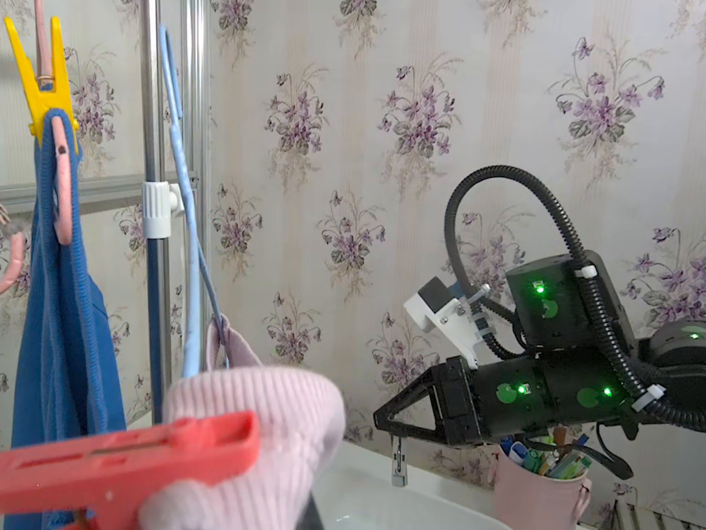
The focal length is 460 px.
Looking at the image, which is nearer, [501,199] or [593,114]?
[593,114]

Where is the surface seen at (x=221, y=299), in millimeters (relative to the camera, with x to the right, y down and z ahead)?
(-275, 65, 914)

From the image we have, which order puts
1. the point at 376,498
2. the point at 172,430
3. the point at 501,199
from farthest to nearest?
the point at 501,199 → the point at 376,498 → the point at 172,430

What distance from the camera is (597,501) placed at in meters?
0.742

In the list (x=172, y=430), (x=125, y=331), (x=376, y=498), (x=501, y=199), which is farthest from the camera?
(x=125, y=331)

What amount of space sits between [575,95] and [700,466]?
0.481 metres

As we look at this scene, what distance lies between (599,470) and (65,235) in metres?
0.774

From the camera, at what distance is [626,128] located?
25.37 inches

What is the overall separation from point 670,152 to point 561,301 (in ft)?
1.238

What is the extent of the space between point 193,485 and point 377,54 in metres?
0.744

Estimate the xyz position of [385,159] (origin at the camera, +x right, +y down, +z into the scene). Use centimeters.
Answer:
(4.7, -16.1, 75.5)

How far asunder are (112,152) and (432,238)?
0.535 metres

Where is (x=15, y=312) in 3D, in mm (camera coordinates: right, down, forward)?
(-471, 63, 576)

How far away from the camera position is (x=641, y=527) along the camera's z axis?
2.265 ft

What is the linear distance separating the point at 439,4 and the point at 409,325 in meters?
0.466

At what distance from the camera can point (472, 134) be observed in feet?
2.317

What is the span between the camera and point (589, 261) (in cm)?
37.6

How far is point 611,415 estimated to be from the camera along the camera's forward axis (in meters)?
0.380

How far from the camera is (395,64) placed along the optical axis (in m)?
0.722

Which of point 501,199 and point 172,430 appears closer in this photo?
point 172,430

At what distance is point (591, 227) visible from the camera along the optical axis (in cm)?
68.1

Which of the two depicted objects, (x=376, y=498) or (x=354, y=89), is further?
(x=354, y=89)

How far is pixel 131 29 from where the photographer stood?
69.5 cm
